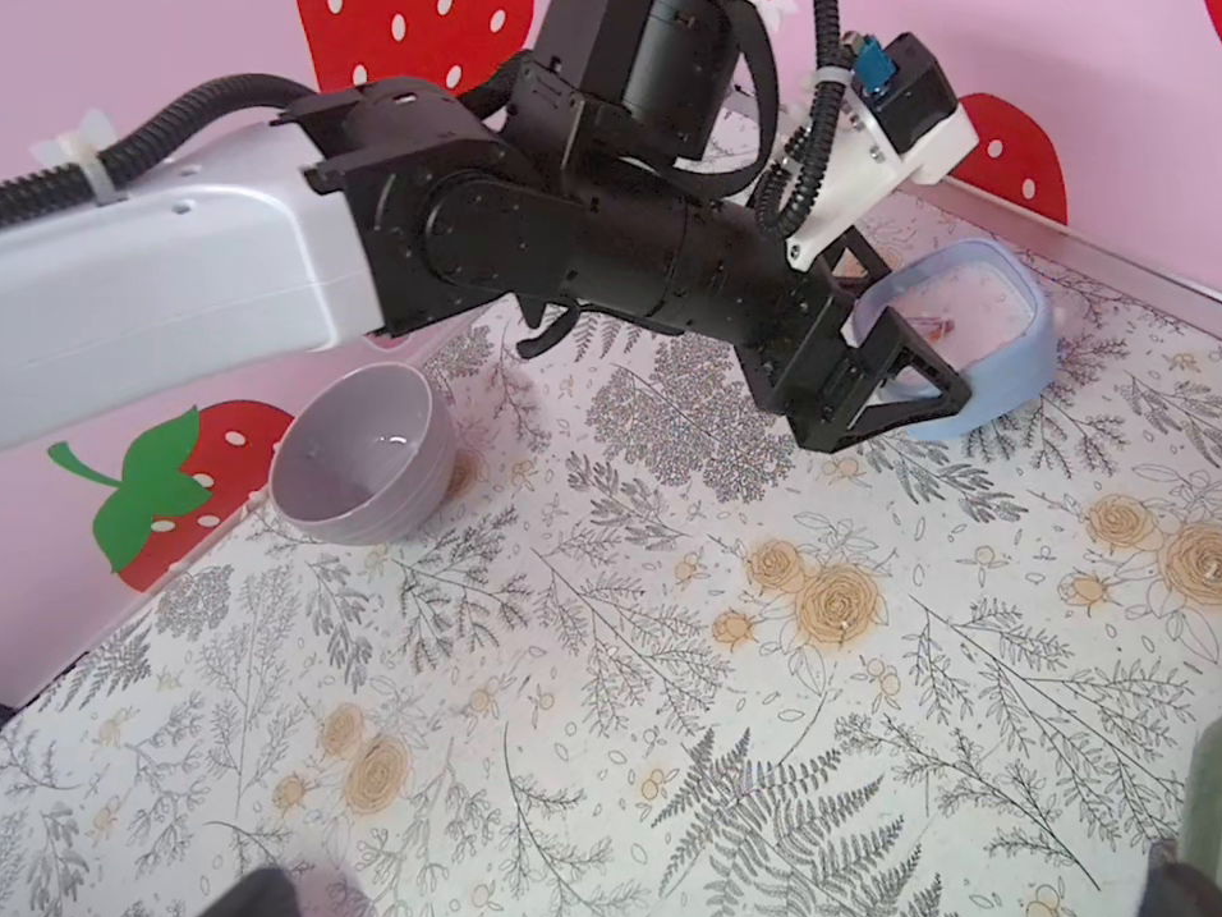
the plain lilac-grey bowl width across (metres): 0.117
